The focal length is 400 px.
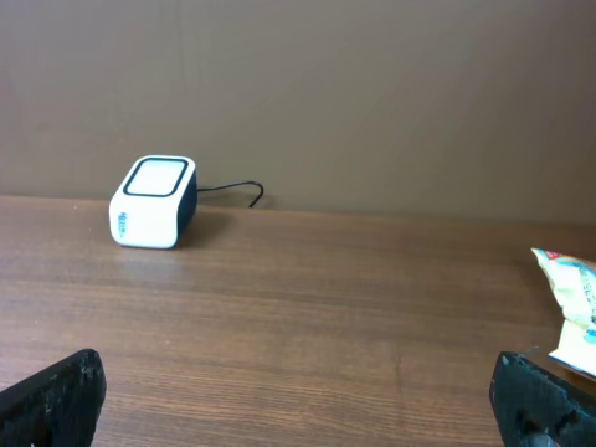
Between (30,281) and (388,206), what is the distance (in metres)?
0.489

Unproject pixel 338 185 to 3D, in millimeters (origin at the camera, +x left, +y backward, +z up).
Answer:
(-63, -627, 59)

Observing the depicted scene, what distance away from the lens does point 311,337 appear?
37.8cm

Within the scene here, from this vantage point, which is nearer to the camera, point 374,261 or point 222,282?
point 222,282

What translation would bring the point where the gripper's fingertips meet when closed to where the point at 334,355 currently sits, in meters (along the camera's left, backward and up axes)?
(-0.033, -0.263, -0.083)

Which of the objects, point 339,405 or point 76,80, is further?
point 76,80

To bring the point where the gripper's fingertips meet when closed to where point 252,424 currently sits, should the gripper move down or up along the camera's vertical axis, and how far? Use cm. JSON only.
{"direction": "down", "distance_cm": 11.2}

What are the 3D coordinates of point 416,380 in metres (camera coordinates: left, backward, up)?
(-0.098, -0.333, -0.130)

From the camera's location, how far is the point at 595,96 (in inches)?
21.39

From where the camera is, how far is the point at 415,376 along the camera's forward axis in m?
0.337

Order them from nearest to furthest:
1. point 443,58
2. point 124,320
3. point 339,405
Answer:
1. point 339,405
2. point 124,320
3. point 443,58

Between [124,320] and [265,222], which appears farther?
[265,222]

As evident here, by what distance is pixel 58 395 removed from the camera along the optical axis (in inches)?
3.03

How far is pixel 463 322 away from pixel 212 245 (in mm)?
315

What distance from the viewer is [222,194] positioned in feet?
2.123

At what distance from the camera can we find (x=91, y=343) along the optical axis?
0.362 meters

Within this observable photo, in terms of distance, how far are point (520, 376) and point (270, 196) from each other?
22.56 inches

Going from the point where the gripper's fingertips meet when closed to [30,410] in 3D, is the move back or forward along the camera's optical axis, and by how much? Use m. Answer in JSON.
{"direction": "back", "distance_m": 0.025}

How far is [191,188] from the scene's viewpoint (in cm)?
55.0

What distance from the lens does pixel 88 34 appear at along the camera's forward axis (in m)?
0.553

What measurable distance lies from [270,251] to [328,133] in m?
0.200

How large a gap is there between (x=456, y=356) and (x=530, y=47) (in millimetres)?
420

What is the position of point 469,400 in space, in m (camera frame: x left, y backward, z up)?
(-0.136, -0.316, -0.140)

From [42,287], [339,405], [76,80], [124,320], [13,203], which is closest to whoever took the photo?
[339,405]

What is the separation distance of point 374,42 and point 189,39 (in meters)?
0.251

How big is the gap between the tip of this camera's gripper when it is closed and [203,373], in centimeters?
26.9

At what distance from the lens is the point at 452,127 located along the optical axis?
57.5 centimetres
